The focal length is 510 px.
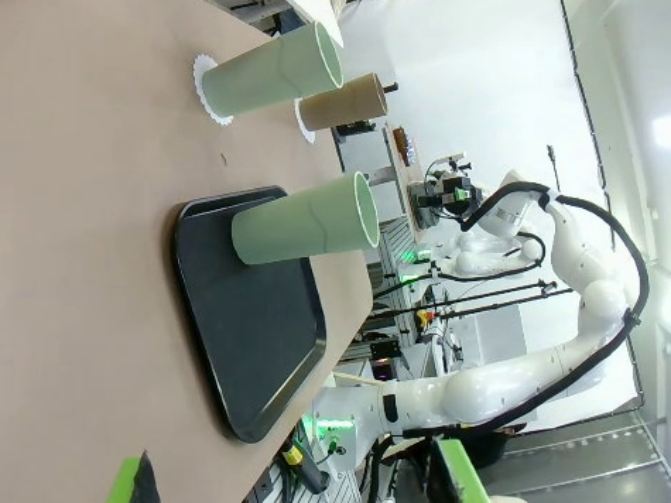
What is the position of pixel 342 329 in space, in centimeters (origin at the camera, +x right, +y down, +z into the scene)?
(1.3, 14.1, 91.9)

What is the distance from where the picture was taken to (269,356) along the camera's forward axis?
614 millimetres

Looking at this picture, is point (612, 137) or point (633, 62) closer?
point (633, 62)

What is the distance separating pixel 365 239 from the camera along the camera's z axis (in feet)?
1.786

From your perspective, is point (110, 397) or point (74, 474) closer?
point (74, 474)

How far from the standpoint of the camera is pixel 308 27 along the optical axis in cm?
55.4

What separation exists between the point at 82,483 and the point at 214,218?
1.075 feet

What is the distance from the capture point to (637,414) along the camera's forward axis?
13.205 ft

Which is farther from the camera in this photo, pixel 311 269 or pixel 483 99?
pixel 483 99

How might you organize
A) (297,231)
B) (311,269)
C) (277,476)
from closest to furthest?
(297,231), (311,269), (277,476)

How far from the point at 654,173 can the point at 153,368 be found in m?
3.956

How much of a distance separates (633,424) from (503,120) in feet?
9.699

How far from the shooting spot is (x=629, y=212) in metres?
3.690

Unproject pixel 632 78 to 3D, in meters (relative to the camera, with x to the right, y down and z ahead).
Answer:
(2.260, -1.334, 3.294)

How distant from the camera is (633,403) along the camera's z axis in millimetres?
3364

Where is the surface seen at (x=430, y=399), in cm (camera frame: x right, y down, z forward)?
(19.5, 29.7, 100.0)

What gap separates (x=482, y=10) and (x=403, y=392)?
3.022m

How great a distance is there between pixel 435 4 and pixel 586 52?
134.0 centimetres

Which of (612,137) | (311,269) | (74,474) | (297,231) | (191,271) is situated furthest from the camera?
(612,137)

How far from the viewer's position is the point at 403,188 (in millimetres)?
2272

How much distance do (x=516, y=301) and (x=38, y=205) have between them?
265.2 centimetres

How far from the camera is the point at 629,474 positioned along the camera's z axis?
11.088 feet

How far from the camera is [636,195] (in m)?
3.650
